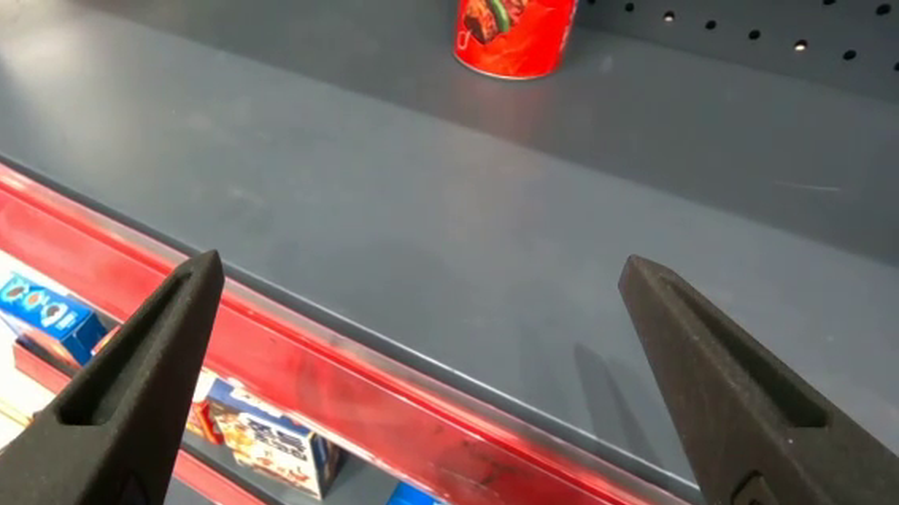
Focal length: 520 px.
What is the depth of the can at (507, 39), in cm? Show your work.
Actual span ~ 6.0 cm
Endpoints: (456, 39), (566, 39)
Span in pixels = 566 - 456 = 110 px
Distance from the camera = focal length * actual span / span in pixels = 520 * 6.0 / 110 = 28.4 cm
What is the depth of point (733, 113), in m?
0.259
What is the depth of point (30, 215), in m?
0.219
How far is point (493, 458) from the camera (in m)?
0.161
